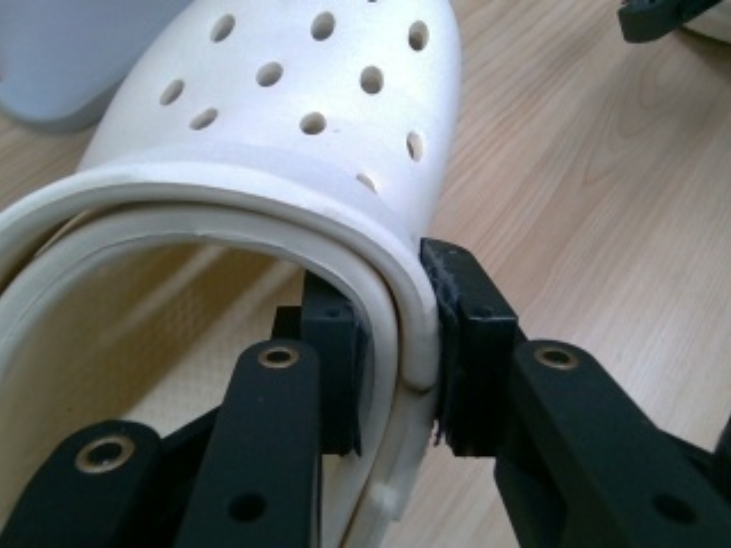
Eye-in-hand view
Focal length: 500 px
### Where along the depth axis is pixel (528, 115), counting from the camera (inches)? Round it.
11 in

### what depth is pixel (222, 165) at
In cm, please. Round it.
7 cm

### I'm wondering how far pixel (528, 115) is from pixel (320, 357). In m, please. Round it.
0.25 m

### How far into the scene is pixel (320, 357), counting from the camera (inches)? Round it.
3 in

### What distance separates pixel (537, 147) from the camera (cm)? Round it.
28 cm

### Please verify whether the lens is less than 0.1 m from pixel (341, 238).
Yes

